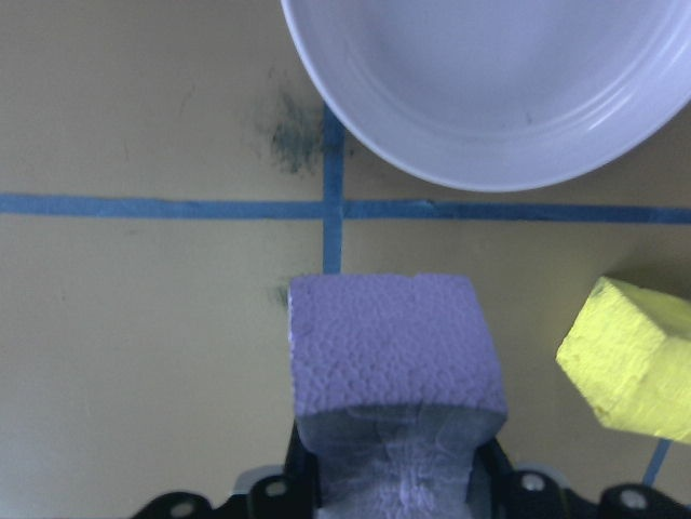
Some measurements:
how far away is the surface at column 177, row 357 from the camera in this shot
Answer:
about 0.296 meters
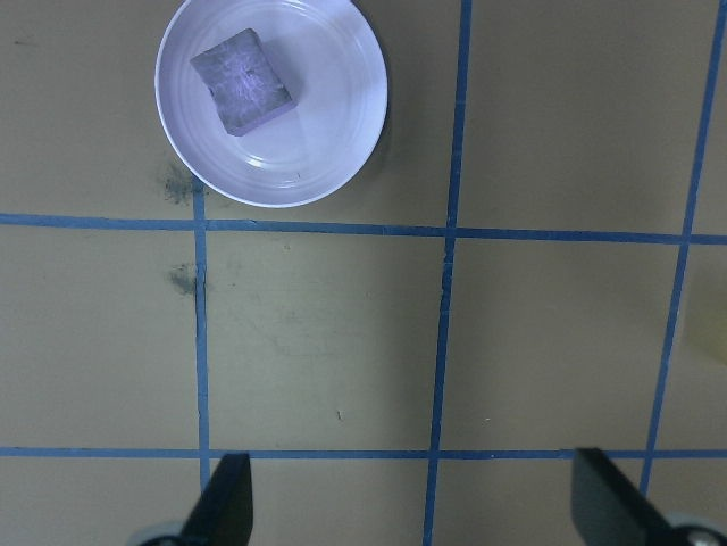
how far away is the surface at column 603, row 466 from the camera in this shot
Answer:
about 0.131 meters
